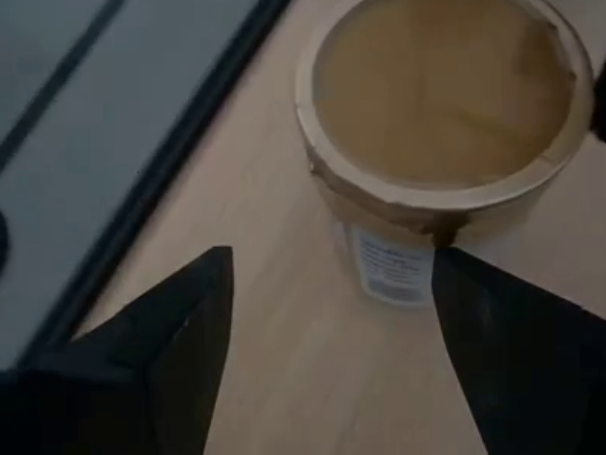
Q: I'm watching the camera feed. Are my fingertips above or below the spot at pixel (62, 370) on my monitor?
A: In the image, the fingertips are above the spot at pixel (62, 370).
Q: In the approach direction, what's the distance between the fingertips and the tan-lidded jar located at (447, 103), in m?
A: About 0.008 meters.
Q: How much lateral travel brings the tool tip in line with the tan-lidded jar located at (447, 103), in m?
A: It's 0.023 meters right.
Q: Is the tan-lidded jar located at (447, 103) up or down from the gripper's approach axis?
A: It's up.
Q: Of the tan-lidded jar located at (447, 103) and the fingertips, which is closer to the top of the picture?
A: The tan-lidded jar located at (447, 103) is closer to the top edge than the fingertips.
